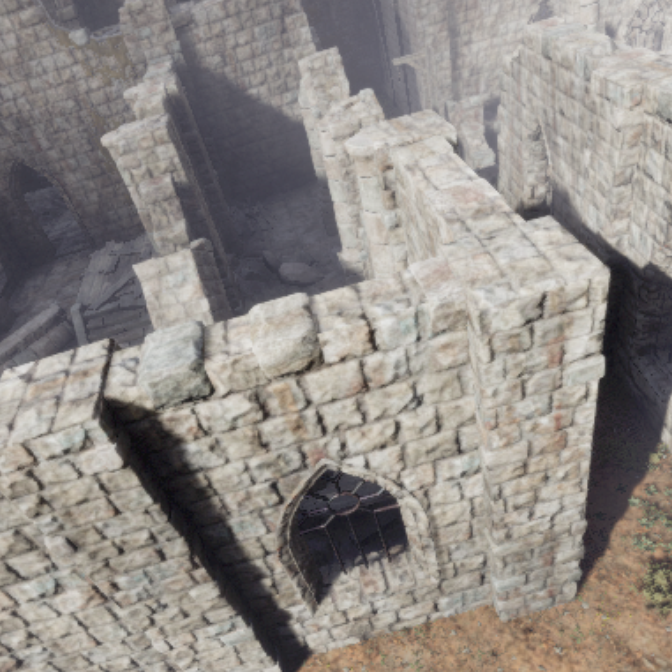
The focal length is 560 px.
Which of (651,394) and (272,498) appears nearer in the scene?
(272,498)

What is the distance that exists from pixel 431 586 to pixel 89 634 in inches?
202

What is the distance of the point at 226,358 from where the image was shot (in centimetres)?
556

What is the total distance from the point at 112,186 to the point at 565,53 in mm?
18295

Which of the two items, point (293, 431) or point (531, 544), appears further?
point (531, 544)

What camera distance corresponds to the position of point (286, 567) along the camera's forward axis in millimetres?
7589

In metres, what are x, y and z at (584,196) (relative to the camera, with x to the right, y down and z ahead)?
(5.08, -2.77, 11.79)

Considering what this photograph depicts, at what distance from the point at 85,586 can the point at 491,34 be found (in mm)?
26481

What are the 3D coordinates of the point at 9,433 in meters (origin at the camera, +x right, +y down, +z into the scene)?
(-3.11, 0.95, 5.36)

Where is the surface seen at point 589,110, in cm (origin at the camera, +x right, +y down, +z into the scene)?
(470, -410, 1084)

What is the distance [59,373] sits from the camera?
19.5 feet

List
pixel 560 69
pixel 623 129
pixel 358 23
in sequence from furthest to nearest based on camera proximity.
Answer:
pixel 358 23, pixel 560 69, pixel 623 129

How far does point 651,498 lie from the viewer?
10112mm

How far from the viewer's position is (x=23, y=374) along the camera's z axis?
20.0 feet

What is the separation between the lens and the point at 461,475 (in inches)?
280

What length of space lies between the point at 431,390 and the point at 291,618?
4.74 m

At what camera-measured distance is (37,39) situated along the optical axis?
69.2ft

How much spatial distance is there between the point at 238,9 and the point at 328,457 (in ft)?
66.1

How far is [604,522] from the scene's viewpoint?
994 cm

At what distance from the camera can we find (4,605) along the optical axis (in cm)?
711

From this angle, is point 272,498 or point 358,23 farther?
point 358,23

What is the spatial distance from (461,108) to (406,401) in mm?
20153

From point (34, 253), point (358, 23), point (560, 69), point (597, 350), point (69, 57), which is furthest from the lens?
point (358, 23)
